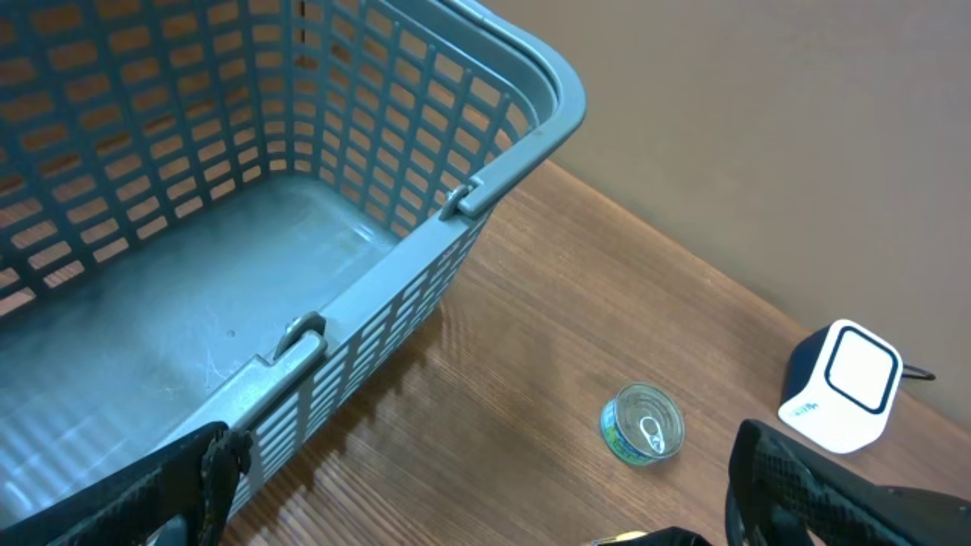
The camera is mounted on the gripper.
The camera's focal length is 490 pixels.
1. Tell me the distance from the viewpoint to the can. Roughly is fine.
Around 19 inches.
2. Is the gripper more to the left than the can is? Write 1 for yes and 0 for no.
1
